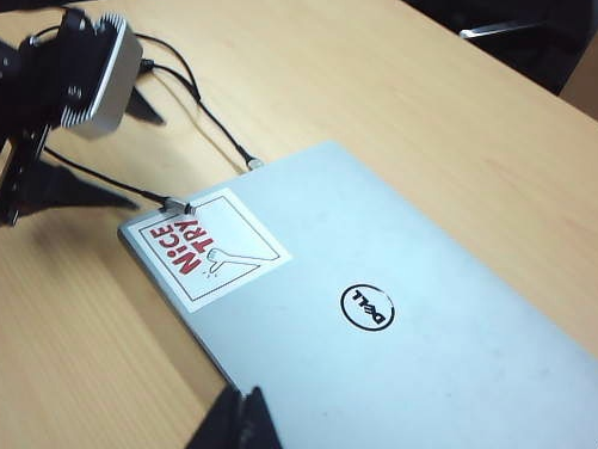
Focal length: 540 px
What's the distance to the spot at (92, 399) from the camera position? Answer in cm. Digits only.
33.7
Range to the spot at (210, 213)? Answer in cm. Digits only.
43.3
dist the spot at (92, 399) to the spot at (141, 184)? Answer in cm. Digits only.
19.5
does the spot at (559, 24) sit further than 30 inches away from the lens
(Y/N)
Y
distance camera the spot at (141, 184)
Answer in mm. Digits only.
470
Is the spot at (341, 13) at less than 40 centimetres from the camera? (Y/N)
N
